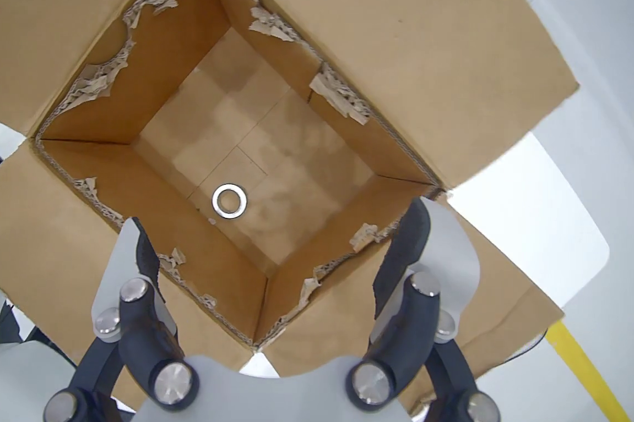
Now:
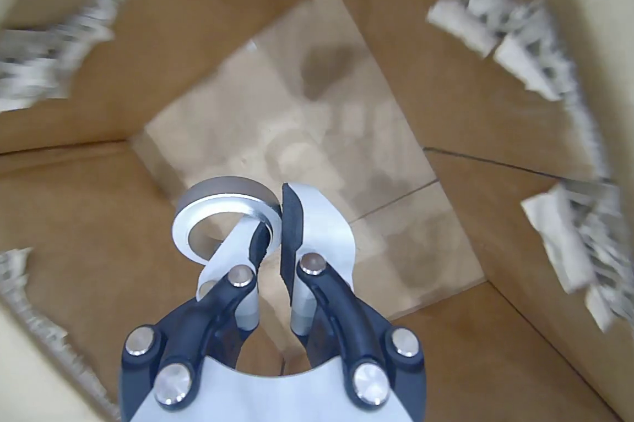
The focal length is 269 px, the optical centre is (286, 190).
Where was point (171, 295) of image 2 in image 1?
[177, 221]
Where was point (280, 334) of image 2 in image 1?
[260, 254]
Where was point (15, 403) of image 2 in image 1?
[97, 254]
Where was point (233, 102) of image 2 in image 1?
[192, 103]
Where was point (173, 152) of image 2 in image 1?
[161, 144]
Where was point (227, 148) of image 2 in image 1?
[195, 133]
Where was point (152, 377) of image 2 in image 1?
on the gripper
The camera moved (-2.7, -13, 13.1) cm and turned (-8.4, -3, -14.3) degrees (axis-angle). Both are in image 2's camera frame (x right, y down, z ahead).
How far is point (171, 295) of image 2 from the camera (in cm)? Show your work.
Match in image 1: (177, 221)
Lens distortion: small
With the camera's turn undone = (177, 221) rotated by (8.4, 3, 14.3) degrees = (194, 156)
Disparity in y = 156 − 295 = -139 px
Pixels from centre = 156 − 190 = -34 px
Depth = (focal length × move down − pixels from centre × move ahead) ÷ disparity = (269 × (-13) − (-34) × 13.1) ÷ (-139) = (-3497 − (-445.4)) ÷ (-139) = -3051.6 ÷ (-139) = 22.0 cm
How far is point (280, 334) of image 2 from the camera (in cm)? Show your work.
Match in image 1: (260, 254)
Lens distortion: small
With the camera's turn undone = (260, 254) rotated by (8.4, 3, 14.3) degrees = (265, 207)
Disparity in y = 207 − 334 = -127 px
Pixels from centre = 207 − 190 = 17 px
Depth = (focal length × move down − pixels from centre × move ahead) ÷ disparity = (269 × (-13) − 17 × 13.1) ÷ (-127) = (-3497 − 222.7) ÷ (-127) = -3719.7 ÷ (-127) = 29.3 cm
